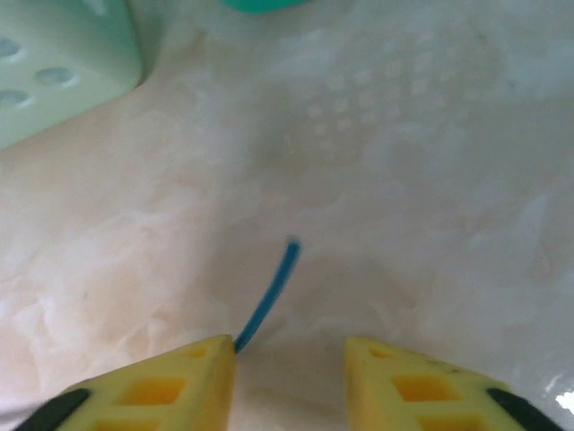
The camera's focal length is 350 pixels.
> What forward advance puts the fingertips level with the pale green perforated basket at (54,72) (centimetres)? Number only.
2.5
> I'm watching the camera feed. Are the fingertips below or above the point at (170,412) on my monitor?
above
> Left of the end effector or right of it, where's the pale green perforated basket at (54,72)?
left
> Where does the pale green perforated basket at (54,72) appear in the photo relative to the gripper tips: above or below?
above
